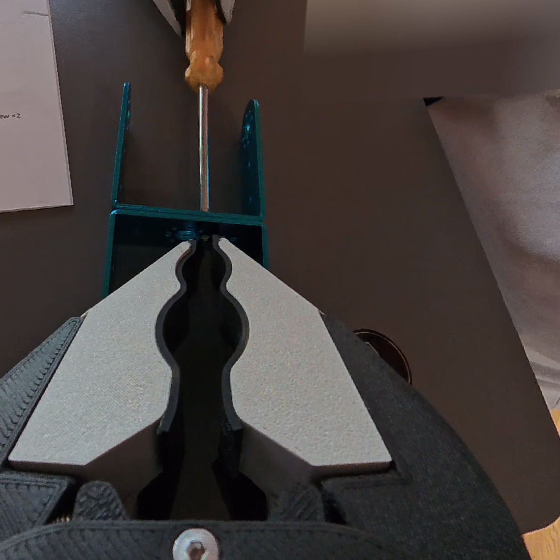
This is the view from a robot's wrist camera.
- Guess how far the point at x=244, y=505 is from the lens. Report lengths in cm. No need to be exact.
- roughly 14 centimeters
